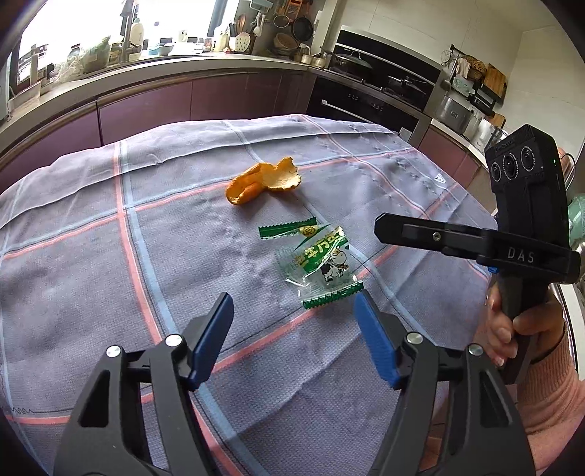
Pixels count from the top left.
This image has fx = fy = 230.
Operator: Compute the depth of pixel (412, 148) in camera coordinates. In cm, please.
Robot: Approximately 51.8cm
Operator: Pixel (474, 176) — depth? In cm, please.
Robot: Approximately 102.0cm
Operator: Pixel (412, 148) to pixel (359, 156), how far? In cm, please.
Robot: Approximately 28.1cm
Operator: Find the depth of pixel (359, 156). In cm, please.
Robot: Approximately 35.9cm
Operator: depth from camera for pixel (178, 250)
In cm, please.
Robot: Approximately 15.3cm
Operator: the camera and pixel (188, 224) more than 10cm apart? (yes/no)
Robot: Yes
